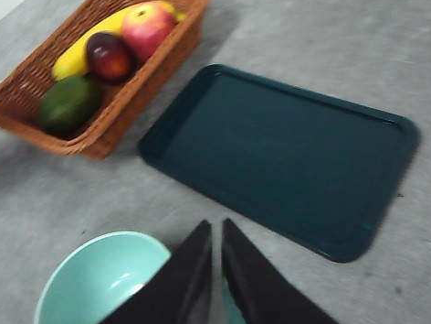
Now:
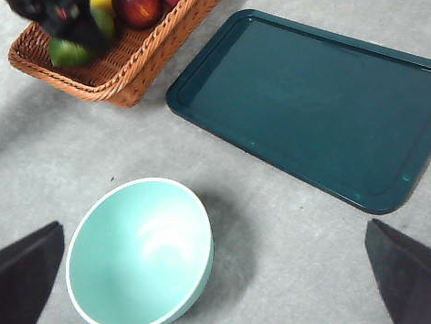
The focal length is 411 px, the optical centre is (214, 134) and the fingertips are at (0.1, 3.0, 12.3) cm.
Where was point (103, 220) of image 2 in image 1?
[73, 275]
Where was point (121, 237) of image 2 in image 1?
[92, 292]
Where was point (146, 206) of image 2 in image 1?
[116, 259]
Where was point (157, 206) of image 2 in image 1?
[128, 259]
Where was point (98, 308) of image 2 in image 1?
out of view
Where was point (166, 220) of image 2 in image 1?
[137, 273]
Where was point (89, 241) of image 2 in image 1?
[59, 297]
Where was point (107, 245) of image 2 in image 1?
[77, 301]
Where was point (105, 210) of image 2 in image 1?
[75, 264]
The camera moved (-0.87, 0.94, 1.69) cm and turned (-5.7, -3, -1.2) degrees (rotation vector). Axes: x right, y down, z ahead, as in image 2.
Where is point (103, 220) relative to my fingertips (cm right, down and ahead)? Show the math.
Same point in image 1: (73, 275)
Lens distortion: small
Corrected for the turn = (73, 275) rotated by (5.7, 3, 1.2) degrees = (98, 226)
Parallax in y = 226 − 220 = 6 px, too small to triangulate
Estimated depth ≈ 35.5 cm
Right of the camera = (x − centre x) × depth ÷ focal length = (103 − 214) × 35.5 ÷ 411 = -9.6 cm
Down from the camera = (y − centre y) × depth ÷ focal length = (220 − 134) × 35.5 ÷ 411 = 7.4 cm
Offset = (right, down, depth) − fingertips = (-9.6, 7.4, 35.5) − (0.1, 3.0, 12.3) = (-9.7, 4.4, 23.2) cm
Would closing now pinch that exact spot? no
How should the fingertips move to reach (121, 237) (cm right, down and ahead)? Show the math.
Same point in image 1: (92, 292)
Lens distortion: small
Corrected for the turn = (92, 292) rotated by (5.7, 3, 1.2) degrees = (116, 243)
Parallax in y = 243 − 237 = 6 px, too small to triangulate
Estimated depth ≈ 36.7 cm
Right of the camera = (x − centre x) × depth ÷ focal length = (121 − 214) × 36.7 ÷ 411 = -8.3 cm
Down from the camera = (y − centre y) × depth ÷ focal length = (237 − 134) × 36.7 ÷ 411 = 9.2 cm
Offset = (right, down, depth) − fingertips = (-8.3, 9.2, 36.7) − (0.1, 3.0, 12.3) = (-8.4, 6.2, 24.4) cm
Would closing now pinch that exact spot? no
